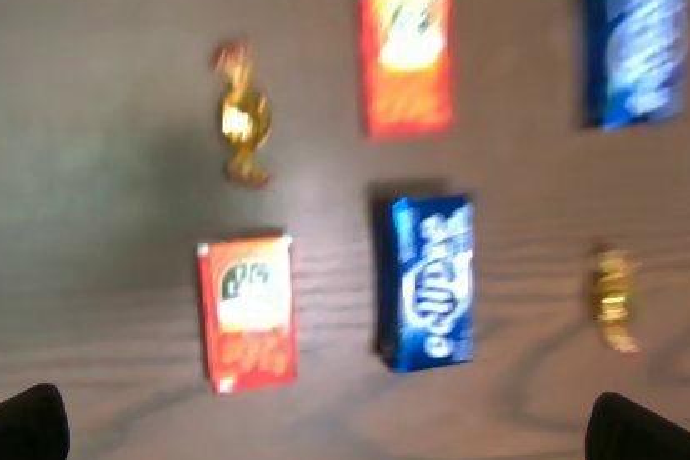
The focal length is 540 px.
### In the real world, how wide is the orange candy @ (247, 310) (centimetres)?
It measures about 3.9 centimetres.

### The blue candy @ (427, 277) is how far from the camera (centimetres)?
22.8 centimetres.

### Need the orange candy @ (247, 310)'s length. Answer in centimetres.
Somewhere around 6.5 centimetres.

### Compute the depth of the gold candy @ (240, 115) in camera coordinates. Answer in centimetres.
Its depth is about 22.3 centimetres.

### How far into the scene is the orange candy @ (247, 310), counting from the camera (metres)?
The camera is 0.225 metres from the orange candy @ (247, 310).

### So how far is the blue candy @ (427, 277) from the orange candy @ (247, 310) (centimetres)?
Around 7.7 centimetres, point to point.

